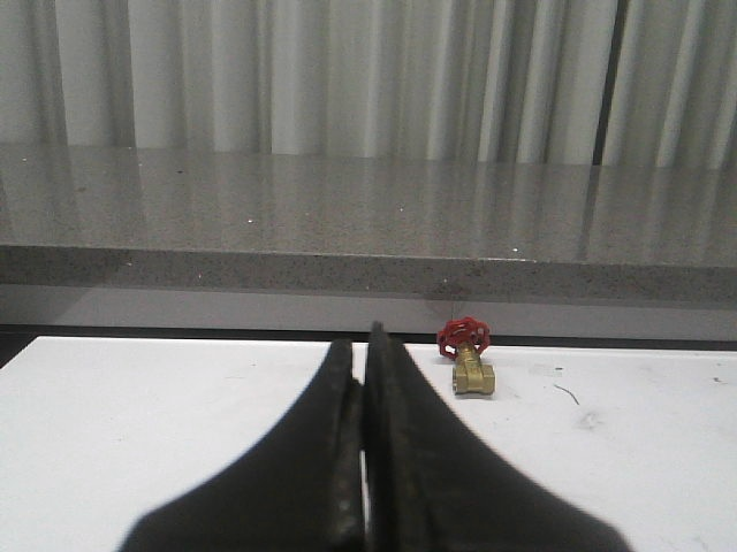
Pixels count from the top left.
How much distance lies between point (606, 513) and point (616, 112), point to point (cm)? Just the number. 96.2
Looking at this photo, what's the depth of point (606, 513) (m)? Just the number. 0.372
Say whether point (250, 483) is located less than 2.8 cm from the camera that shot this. No.
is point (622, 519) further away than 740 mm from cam No.
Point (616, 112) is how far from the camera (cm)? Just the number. 114.9
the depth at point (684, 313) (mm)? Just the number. 590
